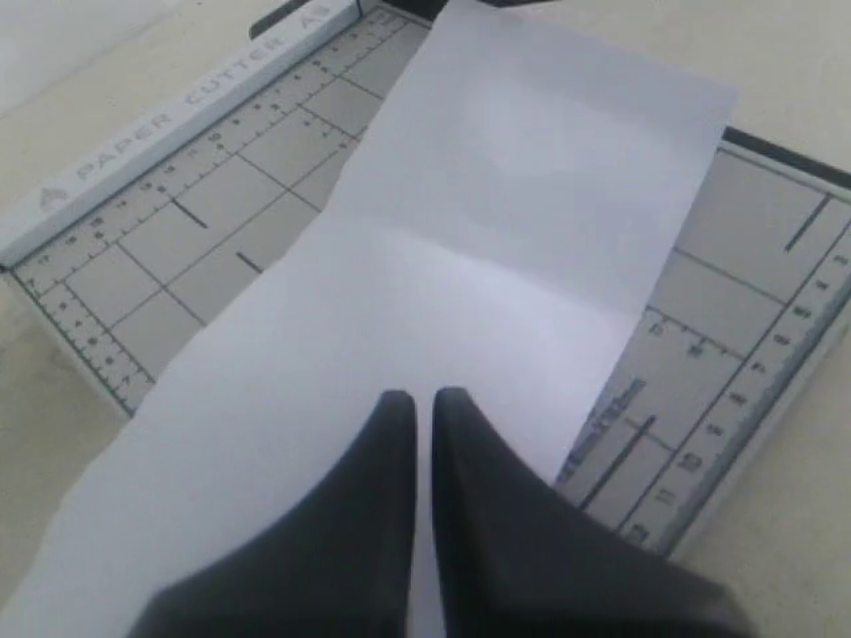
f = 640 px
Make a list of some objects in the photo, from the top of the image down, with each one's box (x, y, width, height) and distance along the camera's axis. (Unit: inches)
1. white paper sheet: [0, 0, 733, 638]; 7.6 in
2. gray paper cutter: [0, 0, 851, 558]; 8.3 in

